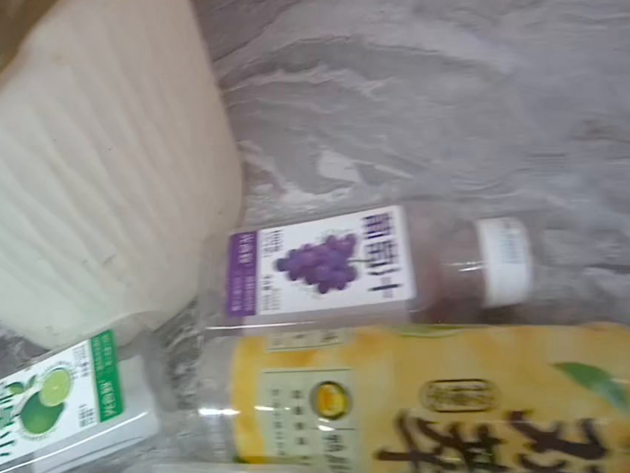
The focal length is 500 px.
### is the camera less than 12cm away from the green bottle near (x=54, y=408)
No.

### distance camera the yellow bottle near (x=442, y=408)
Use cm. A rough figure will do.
The camera is 21cm from the yellow bottle near (x=442, y=408).

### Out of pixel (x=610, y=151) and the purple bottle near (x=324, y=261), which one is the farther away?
Pixel (x=610, y=151) is the farther one.

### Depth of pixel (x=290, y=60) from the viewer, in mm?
429mm from the camera.

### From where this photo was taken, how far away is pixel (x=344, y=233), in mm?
Depth: 284mm.

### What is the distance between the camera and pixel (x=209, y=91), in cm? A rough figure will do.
Roughly 29cm.

